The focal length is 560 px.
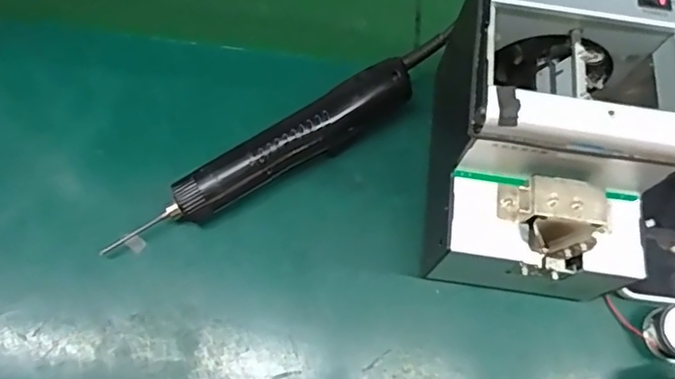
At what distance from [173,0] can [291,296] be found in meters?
0.30

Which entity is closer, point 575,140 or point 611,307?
point 575,140

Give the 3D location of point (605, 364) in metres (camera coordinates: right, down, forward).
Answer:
(0.196, 0.128, 0.410)

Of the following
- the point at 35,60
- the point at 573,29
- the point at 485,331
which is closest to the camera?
the point at 573,29

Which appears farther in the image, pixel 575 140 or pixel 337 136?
pixel 337 136

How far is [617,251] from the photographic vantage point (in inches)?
13.85

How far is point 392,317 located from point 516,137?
171 millimetres

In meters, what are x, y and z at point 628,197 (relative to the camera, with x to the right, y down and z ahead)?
(0.189, 0.005, 0.363)

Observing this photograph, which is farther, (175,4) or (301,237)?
(175,4)

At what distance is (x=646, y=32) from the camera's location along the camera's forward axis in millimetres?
345

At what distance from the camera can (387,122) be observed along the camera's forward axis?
46.3 cm

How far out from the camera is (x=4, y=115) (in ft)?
1.48

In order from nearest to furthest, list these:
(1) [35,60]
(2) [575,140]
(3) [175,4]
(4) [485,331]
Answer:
(2) [575,140], (4) [485,331], (1) [35,60], (3) [175,4]

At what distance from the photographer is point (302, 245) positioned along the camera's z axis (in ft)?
1.41

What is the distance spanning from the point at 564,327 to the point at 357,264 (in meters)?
0.16

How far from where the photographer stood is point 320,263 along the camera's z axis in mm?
425

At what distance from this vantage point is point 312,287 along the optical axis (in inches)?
16.61

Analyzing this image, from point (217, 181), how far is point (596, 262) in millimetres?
260

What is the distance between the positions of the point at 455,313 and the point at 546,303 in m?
0.07

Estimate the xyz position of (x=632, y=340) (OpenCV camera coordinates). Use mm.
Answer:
(217, 111, 413)

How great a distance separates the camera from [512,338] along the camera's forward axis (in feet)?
1.36

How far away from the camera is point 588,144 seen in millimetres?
314

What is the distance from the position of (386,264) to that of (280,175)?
10.6 cm
